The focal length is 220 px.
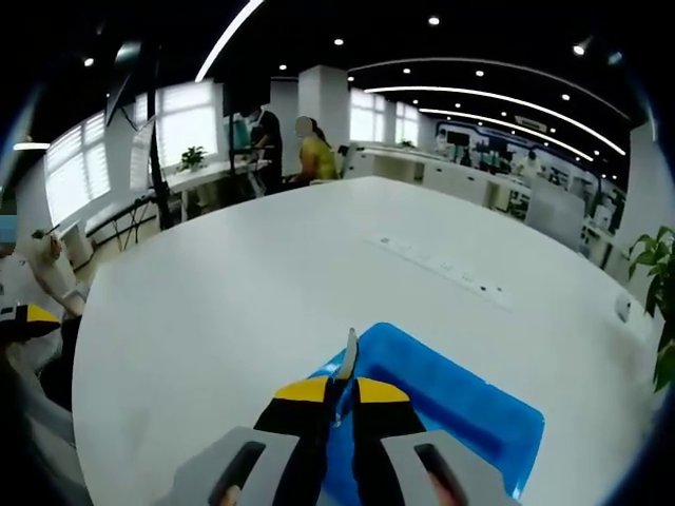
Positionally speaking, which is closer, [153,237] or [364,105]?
[153,237]

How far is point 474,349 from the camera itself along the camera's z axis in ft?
0.669

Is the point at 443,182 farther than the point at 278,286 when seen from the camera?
Yes

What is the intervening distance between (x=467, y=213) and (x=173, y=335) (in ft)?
2.532

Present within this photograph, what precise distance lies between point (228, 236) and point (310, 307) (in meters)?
0.286

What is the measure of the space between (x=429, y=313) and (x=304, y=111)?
13.999 ft

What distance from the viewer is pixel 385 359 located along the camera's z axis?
0.176m

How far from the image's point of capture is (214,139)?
3.187m

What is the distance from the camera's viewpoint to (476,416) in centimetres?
12.4

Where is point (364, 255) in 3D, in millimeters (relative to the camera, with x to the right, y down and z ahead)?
(40, -22, 368)

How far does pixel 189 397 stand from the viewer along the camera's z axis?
148mm

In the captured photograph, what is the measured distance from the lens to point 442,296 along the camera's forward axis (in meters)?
0.280

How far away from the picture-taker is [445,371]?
138mm

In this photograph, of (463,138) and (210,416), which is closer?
(210,416)

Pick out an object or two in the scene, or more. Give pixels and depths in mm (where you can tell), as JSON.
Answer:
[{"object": "tweezers", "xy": [347, 364]}, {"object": "container", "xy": [454, 412], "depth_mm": 138}]

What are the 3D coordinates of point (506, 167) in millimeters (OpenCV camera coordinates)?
(3514, -2160, 3364)

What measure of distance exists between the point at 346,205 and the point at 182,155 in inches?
111.41

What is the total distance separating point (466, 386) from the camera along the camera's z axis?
5.02 inches
